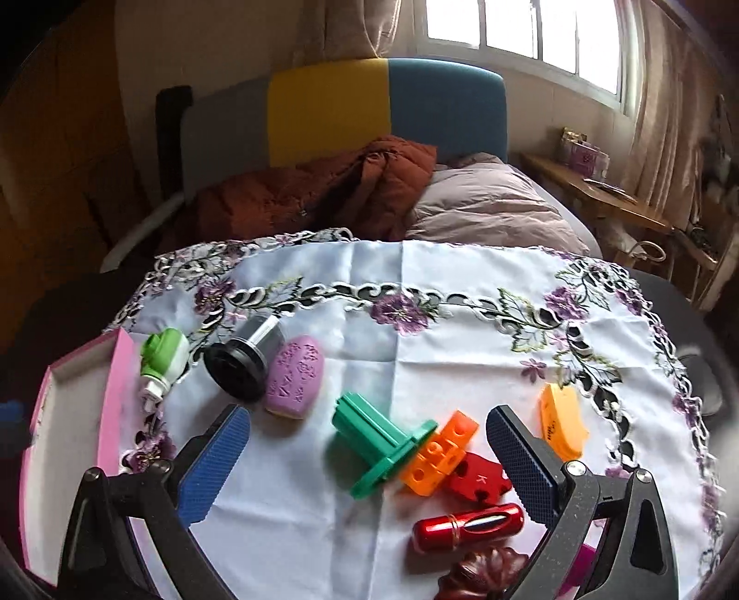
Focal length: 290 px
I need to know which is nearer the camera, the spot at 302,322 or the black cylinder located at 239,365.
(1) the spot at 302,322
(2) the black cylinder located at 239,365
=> 2
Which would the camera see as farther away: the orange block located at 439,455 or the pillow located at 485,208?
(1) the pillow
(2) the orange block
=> 1
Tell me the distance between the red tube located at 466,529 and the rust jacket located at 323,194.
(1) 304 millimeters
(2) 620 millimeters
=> 2
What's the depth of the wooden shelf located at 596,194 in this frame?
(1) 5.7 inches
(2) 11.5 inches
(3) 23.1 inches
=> 3
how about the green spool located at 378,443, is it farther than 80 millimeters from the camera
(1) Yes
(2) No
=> 1
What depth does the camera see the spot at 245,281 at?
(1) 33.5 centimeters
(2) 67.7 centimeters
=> 1
